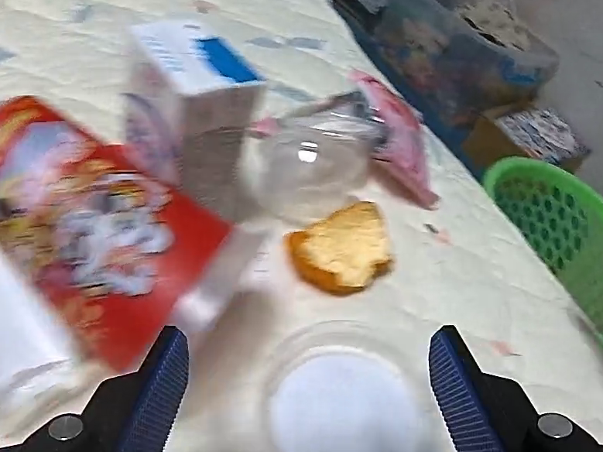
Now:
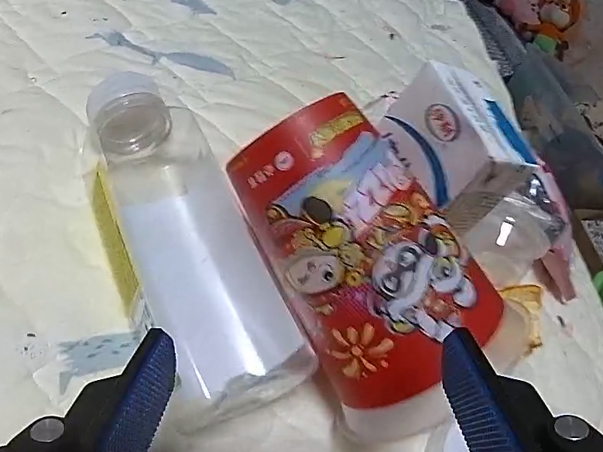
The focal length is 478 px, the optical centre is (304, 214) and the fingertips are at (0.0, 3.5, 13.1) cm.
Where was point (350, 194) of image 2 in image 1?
[23, 184]
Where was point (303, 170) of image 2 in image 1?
out of view
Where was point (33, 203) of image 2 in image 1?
out of view
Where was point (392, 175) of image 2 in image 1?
[63, 152]
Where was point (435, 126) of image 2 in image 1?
[147, 86]
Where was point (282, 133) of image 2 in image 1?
out of view
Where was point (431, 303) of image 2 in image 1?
[116, 260]
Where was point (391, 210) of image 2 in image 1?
[61, 184]
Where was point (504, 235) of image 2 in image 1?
[309, 163]
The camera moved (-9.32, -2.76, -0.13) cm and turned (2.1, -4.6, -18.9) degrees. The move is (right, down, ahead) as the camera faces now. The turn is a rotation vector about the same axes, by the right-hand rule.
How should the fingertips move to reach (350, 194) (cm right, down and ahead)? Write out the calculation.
In image 1: (23, 184)
Lens distortion: too large to triangulate
Depth by eye ≈ 15.3 cm
Right of the camera = (x - centre x) · depth / focal length = (350 - 304) · 15.3 / 478 = 1.5 cm
Down from the camera = (y - centre y) · depth / focal length = (194 - 214) · 15.3 / 478 = -0.6 cm
From the fingertips = (right, down, depth) - fingertips = (1.5, -0.6, 15.3) - (0.0, 3.5, 13.1) = (1.5, -4.1, 2.2) cm
Would the fingertips close on that exact spot? no
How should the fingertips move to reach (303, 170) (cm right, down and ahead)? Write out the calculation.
In image 1: out of view, so can't triangulate
Depth by eye ≈ 15.5 cm
Right of the camera = (x - centre x) · depth / focal length = (303 - 304) · 15.5 / 478 = 0.0 cm
Down from the camera = (y - centre y) · depth / focal length = (170 - 214) · 15.5 / 478 = -1.4 cm
From the fingertips = (right, down, depth) - fingertips = (0.0, -1.4, 15.5) - (0.0, 3.5, 13.1) = (0.0, -4.9, 2.4) cm
Would the fingertips close on that exact spot? no
